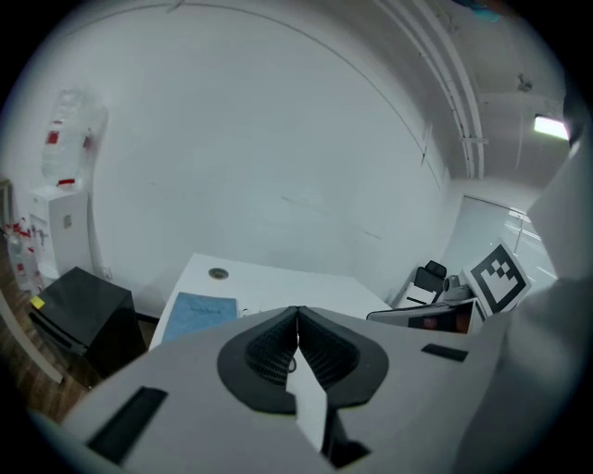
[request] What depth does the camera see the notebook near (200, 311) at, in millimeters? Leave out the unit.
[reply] 254
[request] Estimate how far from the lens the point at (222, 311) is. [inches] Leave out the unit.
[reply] 11.2
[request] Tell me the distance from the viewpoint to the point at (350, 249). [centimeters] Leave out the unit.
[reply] 104.6
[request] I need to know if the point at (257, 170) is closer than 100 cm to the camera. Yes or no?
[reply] yes
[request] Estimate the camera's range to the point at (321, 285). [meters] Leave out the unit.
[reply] 0.616
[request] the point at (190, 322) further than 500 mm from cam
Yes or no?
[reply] no
